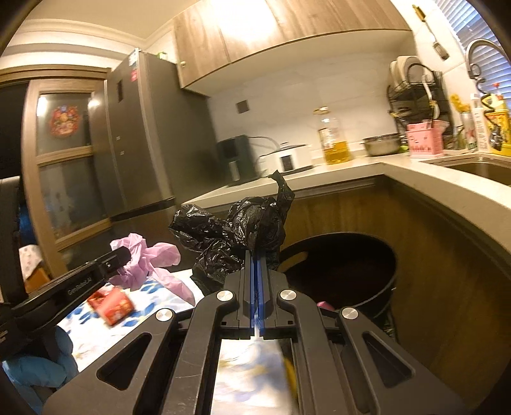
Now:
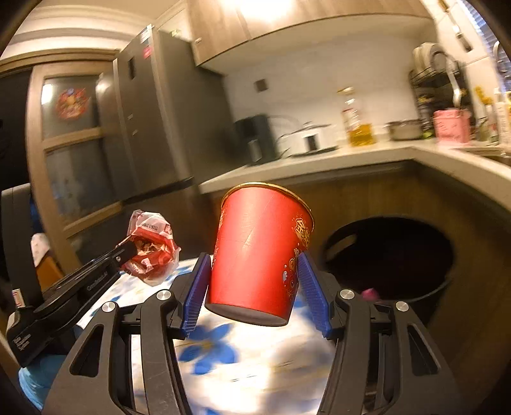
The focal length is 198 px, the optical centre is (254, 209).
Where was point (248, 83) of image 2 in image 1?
[231, 104]
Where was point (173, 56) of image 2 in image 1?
[158, 80]
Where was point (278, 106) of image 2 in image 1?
[258, 127]
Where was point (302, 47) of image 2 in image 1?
[282, 68]
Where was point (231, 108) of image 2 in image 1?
[214, 129]
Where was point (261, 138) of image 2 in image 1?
[241, 159]
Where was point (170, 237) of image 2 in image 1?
moved
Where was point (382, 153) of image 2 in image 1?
[353, 170]
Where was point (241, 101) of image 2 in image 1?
[224, 123]
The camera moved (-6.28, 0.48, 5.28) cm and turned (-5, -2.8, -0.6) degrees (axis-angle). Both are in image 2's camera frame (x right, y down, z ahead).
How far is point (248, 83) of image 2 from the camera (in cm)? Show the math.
Match in image 1: (231, 104)
Lens distortion: too large to triangulate
Depth ≈ 122.2 cm
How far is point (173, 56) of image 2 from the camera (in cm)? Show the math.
Match in image 1: (158, 80)
Lens distortion: too large to triangulate
Depth ≈ 79.5 cm
